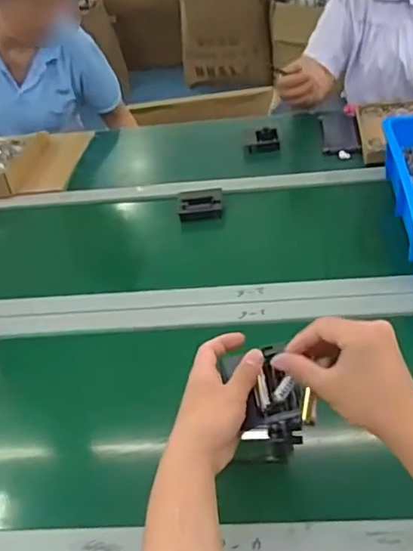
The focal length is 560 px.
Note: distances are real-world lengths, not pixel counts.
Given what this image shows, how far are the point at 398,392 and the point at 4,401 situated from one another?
2.383 ft

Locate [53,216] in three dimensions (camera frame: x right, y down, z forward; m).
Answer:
(-0.351, -0.129, 1.383)

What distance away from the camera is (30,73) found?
151.7cm

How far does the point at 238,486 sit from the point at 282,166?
0.80 metres

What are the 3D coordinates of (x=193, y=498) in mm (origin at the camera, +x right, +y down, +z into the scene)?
(-10, 184, 447)

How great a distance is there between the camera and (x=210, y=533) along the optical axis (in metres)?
0.44

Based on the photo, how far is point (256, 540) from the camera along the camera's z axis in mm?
517

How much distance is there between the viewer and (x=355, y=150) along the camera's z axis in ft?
3.79

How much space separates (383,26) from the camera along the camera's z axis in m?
1.36

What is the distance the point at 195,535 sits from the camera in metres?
0.43

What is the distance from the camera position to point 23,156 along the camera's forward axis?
4.233ft

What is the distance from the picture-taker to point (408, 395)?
44.4 cm

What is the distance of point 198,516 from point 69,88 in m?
1.35

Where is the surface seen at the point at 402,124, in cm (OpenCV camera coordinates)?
(36.2, -27.3, 104.6)

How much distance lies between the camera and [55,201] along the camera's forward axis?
3.708 ft
